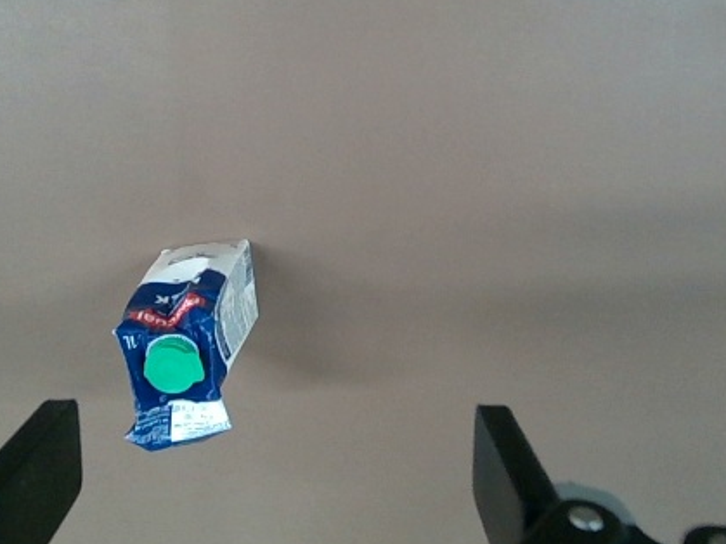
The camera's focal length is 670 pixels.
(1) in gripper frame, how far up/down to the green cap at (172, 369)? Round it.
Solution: down 8 cm
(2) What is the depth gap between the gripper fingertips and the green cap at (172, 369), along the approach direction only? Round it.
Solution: 22 cm
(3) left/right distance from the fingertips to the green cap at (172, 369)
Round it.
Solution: left 8 cm
